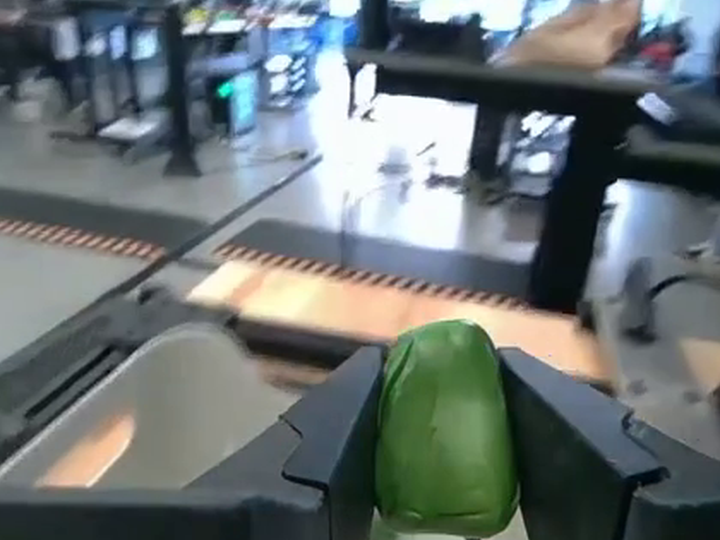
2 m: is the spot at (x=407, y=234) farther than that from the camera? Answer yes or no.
yes
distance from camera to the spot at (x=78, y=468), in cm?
19.1 cm
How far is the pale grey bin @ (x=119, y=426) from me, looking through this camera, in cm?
21.0 cm
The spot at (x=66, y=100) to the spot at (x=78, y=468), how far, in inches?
188.1 in
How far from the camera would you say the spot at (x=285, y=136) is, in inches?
179.9 in
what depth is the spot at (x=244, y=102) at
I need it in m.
4.319 m
